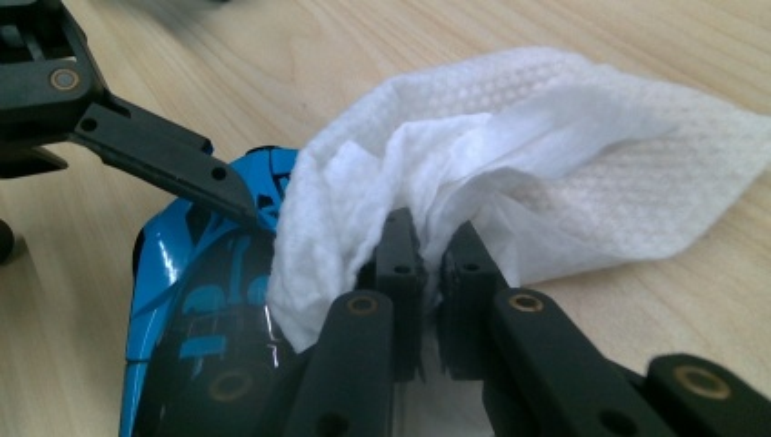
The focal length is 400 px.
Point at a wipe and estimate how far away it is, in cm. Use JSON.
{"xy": [590, 159], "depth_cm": 9.0}
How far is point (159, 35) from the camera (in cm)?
19.0
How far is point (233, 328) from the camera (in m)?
0.089
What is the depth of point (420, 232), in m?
0.082
